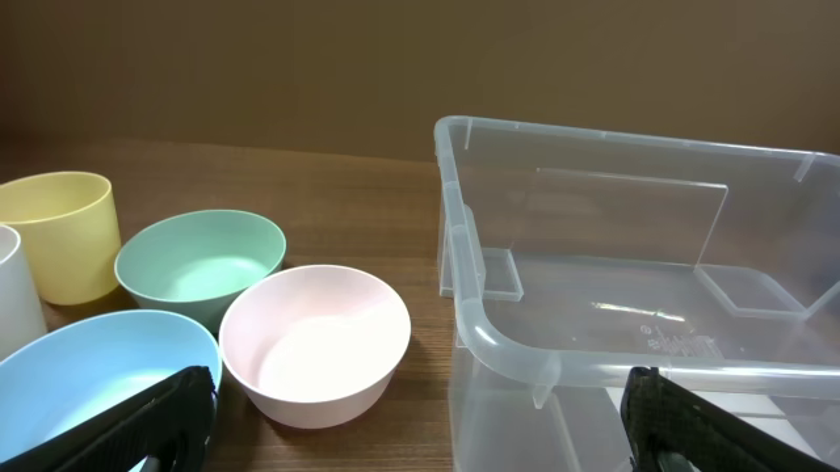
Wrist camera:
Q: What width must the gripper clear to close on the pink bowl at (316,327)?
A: 0.116 meters
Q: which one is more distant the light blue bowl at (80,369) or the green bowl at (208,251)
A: the green bowl
